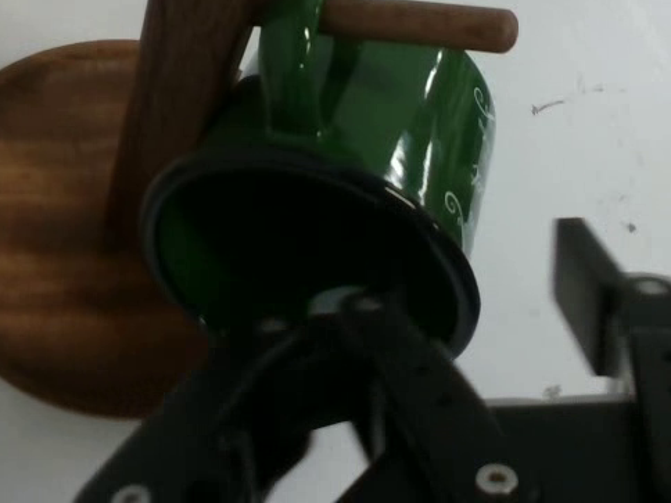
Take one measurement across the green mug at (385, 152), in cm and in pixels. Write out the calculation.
Physical size ≈ 8.1 cm
Edge pixels: (204, 137), (487, 161)
Size in the image = sqrt((487 - 204)^2 + (161 - 137)^2) = 284 px
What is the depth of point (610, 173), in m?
0.407
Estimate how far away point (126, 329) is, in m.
0.285
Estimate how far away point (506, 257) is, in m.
0.361
